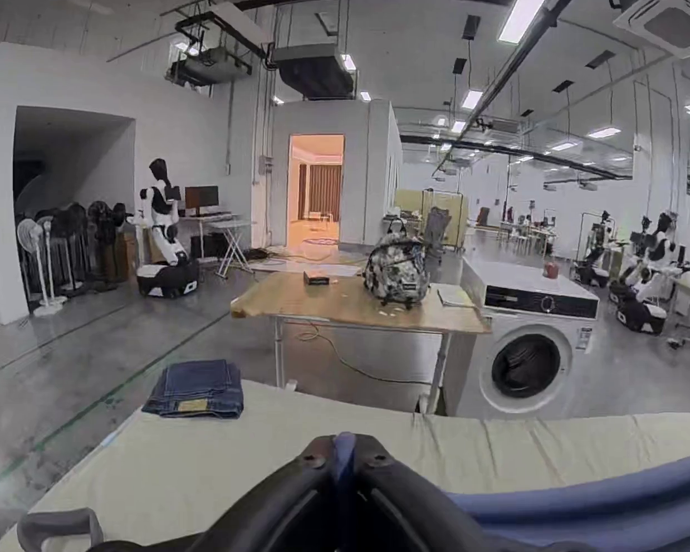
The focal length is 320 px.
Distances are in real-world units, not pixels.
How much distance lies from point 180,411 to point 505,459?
0.853 m

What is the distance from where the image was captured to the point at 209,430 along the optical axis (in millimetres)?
686

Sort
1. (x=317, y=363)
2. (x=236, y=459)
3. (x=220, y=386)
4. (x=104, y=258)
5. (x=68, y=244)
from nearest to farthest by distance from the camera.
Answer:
1. (x=236, y=459)
2. (x=220, y=386)
3. (x=317, y=363)
4. (x=68, y=244)
5. (x=104, y=258)

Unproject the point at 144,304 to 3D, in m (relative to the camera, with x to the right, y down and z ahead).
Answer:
(-2.202, 0.288, 3.031)

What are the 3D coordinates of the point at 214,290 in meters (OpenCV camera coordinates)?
(-1.622, 0.165, 3.719)

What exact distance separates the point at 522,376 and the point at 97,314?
369.6 centimetres

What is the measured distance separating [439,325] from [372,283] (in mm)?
360

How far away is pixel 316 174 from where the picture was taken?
261.82 inches

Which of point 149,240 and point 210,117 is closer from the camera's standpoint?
point 149,240

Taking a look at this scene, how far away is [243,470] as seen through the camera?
22.93 inches

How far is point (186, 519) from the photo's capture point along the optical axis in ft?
1.406

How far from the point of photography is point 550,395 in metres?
1.284

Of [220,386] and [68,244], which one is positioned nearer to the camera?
[220,386]

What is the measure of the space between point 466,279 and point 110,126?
523.0 cm

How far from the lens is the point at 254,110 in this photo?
17.518ft

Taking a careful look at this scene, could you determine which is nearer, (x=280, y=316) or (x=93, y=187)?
(x=280, y=316)

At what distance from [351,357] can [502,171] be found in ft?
21.604

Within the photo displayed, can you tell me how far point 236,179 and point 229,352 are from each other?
4366 mm

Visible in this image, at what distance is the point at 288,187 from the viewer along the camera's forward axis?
633.5 cm

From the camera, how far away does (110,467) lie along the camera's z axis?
1.612ft

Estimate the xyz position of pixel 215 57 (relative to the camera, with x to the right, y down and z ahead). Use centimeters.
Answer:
(-204.4, -355.8, 408.1)

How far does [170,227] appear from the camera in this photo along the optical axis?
325.3 cm

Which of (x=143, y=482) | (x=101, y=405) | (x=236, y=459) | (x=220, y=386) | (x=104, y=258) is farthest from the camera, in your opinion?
(x=104, y=258)
